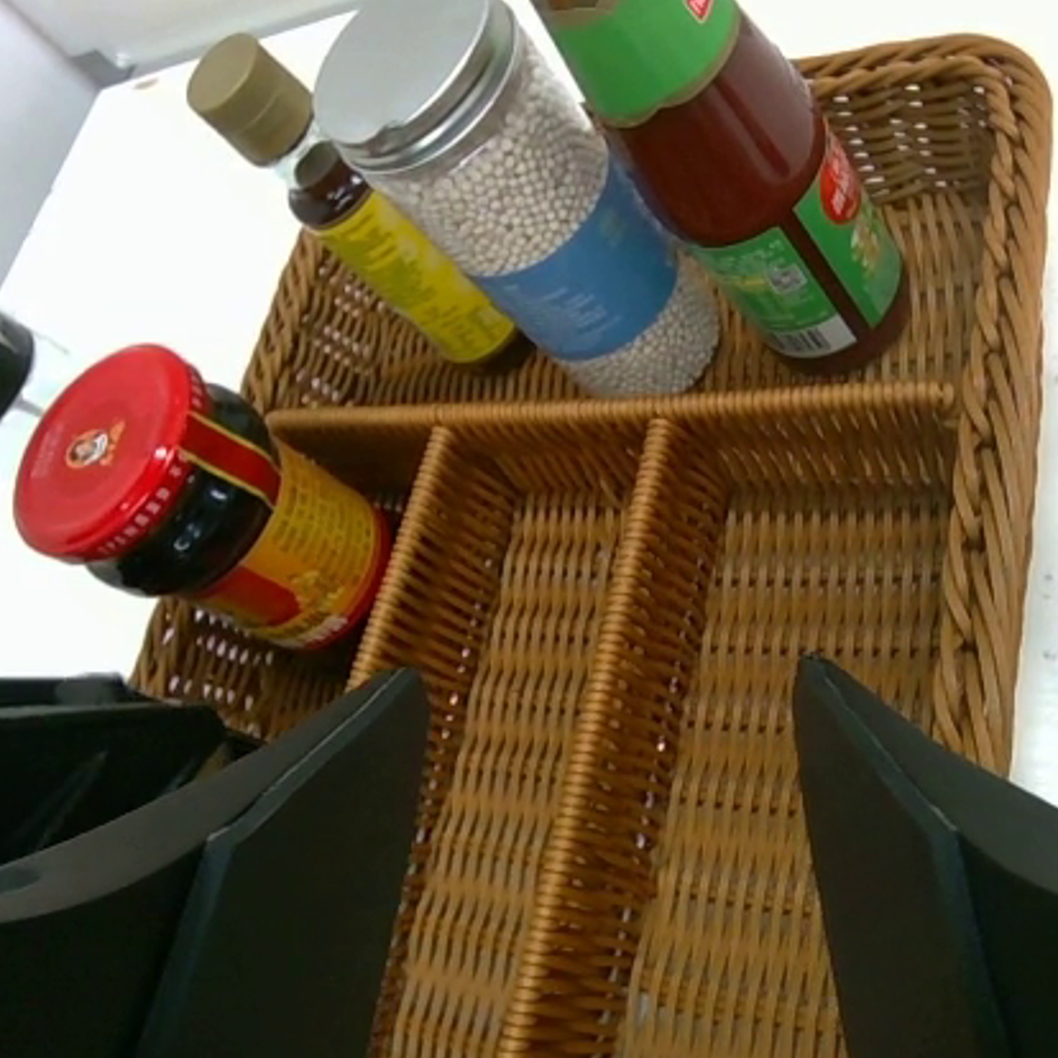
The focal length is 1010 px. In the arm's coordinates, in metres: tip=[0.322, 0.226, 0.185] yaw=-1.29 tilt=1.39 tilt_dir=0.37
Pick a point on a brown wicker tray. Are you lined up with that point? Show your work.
Brown wicker tray: pixel (617, 573)
Where the gripper would land if lowered straight down: (883, 871)
Offset right in the image ≈ -0.051 m
Offset up in the image ≈ 0.076 m
Image right, in the arm's axes = (cos(yaw), sin(yaw)) = (cos(-1.29), sin(-1.29)) = (0.277, -0.961)
Image up, in the arm's axes = (-sin(yaw), cos(yaw)) = (0.961, 0.277)
Move = offset right × image right + offset up × image up = -0.051 × (0.277, -0.961) + 0.076 × (0.961, 0.277) = (0.059, 0.070) m
Target = tip + move = (0.322, 0.226) + (0.059, 0.070) = (0.381, 0.296) m
Length of the move = √(0.059² + 0.070²) = 0.092 m
Lined up (within 0.02 m)? 0.092 ≥ 0.02, so no
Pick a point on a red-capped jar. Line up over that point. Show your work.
Red-capped jar: pixel (157, 481)
Where the gripper would land if lowered straight down: (883, 871)
Offset right in the image ≈ -0.143 m
Offset up in the image ≈ 0.087 m
Image right, in the arm's axes = (cos(yaw), sin(yaw)) = (cos(-1.29), sin(-1.29)) = (0.277, -0.961)
Image up, in the arm's axes = (-sin(yaw), cos(yaw)) = (0.961, 0.277)
Move = offset right × image right + offset up × image up = -0.143 × (0.277, -0.961) + 0.087 × (0.961, 0.277) = (0.044, 0.162) m
Target = tip + move = (0.322, 0.226) + (0.044, 0.162) = (0.366, 0.388) m
Length of the move = √(0.044² + 0.162²) = 0.168 m
Lined up already (within 0.02 m)? 0.168 ≥ 0.02, so no
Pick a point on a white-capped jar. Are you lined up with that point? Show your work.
White-capped jar: pixel (440, 100)
Where the gripper would land if lowered straight down: (883, 871)
Offset right in the image ≈ -0.048 m
Offset up in the image ≈ 0.159 m
Image right, in the arm's axes = (cos(yaw), sin(yaw)) = (cos(-1.29), sin(-1.29)) = (0.277, -0.961)
Image up, in the arm's axes = (-sin(yaw), cos(yaw)) = (0.961, 0.277)
Move = offset right × image right + offset up × image up = -0.048 × (0.277, -0.961) + 0.159 × (0.961, 0.277) = (0.140, 0.090) m
Target = tip + move = (0.322, 0.226) + (0.140, 0.090) = (0.462, 0.316) m
Length of the move = √(0.140² + 0.090²) = 0.166 m
Lined up (within 0.02 m)? 0.166 ≥ 0.02, so no
